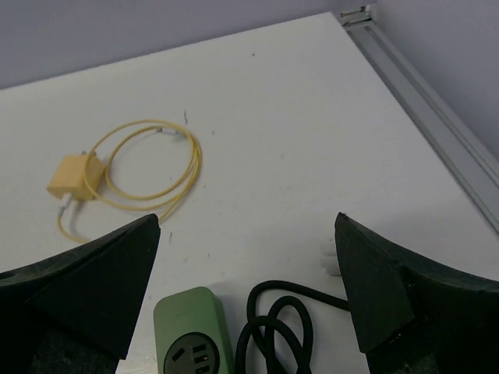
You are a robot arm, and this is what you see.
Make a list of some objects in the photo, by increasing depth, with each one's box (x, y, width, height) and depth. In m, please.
green power strip: [154, 287, 79, 87]; 0.208 m
yellow charger: [47, 152, 58, 48]; 0.309 m
yellow charging cable: [57, 119, 145, 124]; 0.322 m

